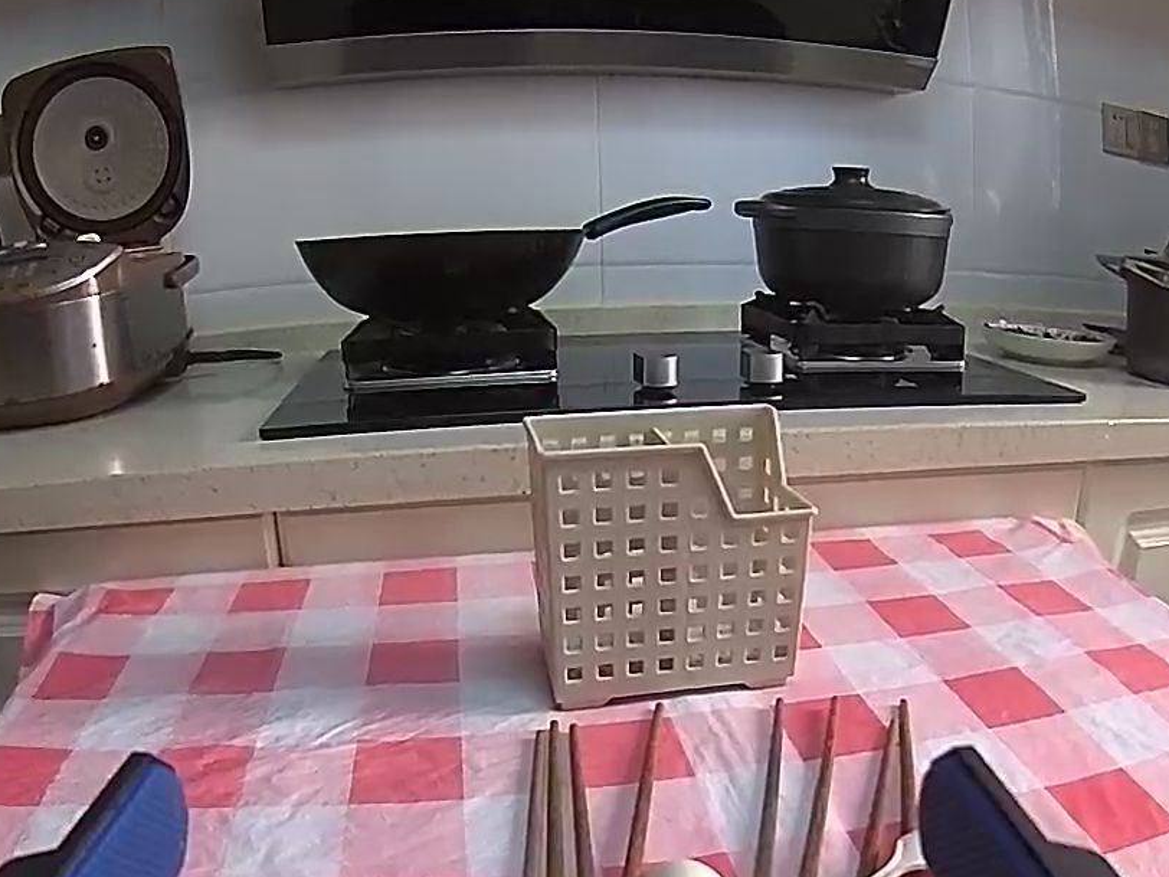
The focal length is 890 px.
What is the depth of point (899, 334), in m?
0.912
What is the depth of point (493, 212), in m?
1.181
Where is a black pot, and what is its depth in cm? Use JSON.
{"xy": [864, 251], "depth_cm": 87.0}
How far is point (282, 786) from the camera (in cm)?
41.8
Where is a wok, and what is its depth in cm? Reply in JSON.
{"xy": [457, 277], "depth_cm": 83.3}
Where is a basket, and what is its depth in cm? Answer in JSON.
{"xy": [673, 530], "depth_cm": 45.7}
